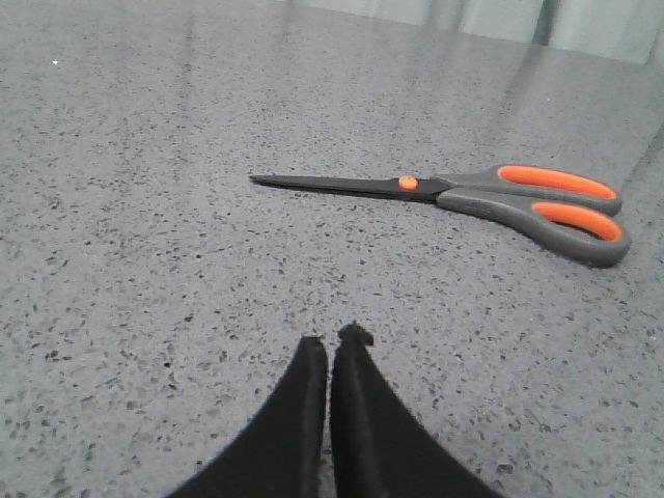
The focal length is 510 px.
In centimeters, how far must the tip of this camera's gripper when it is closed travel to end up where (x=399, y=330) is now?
7.7

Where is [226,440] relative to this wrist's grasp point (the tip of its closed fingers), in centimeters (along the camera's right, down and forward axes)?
(-2.9, 2.6, 2.7)

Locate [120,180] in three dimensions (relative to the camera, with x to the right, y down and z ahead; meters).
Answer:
(-0.097, -0.022, 0.236)

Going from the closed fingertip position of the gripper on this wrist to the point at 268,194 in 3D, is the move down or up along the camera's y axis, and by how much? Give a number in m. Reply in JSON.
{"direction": "up", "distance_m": 0.049}

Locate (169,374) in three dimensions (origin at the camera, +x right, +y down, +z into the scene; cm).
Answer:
(-5.0, 4.4, 15.7)

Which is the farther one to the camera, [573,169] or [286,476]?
[573,169]

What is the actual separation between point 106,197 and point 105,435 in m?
0.116

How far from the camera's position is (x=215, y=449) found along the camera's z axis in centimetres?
14.0

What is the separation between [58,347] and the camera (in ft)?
0.519

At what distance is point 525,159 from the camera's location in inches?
13.26

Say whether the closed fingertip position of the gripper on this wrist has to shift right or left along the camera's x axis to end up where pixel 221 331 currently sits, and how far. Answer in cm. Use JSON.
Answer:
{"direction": "left", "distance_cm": 3.7}

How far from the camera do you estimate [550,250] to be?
0.251 metres

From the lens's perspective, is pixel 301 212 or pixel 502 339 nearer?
pixel 502 339

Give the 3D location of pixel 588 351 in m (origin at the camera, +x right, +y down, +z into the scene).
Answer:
(0.098, 0.047, 0.198)

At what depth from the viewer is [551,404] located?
0.173 m

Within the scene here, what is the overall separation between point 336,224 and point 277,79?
17.9 cm

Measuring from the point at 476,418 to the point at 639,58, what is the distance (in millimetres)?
637

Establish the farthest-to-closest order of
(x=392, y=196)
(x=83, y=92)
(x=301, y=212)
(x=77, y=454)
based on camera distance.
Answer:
(x=83, y=92) → (x=392, y=196) → (x=301, y=212) → (x=77, y=454)

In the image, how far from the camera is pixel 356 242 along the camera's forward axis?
0.229 metres

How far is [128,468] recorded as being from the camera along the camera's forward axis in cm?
13.3

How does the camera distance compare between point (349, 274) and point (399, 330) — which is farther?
point (349, 274)

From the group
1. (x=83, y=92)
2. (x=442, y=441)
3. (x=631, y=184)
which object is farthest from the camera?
(x=631, y=184)

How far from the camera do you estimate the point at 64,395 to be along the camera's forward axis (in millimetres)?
146

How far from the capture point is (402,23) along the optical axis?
57.9 centimetres

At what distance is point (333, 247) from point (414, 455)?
0.506ft

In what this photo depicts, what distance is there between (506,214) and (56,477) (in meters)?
0.216

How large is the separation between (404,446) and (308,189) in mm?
194
